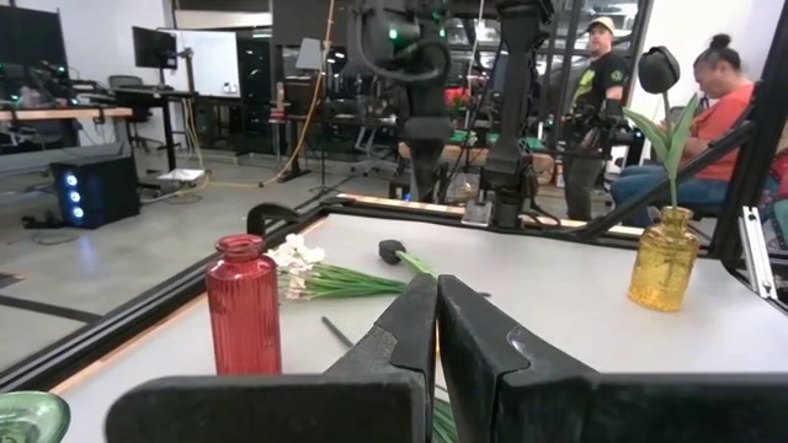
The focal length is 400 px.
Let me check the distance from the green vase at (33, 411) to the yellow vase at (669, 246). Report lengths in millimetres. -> 585
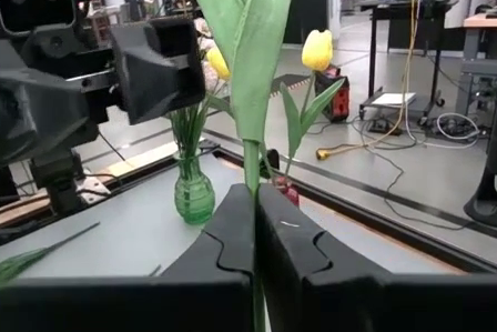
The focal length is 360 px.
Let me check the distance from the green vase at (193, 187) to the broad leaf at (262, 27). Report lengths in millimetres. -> 536
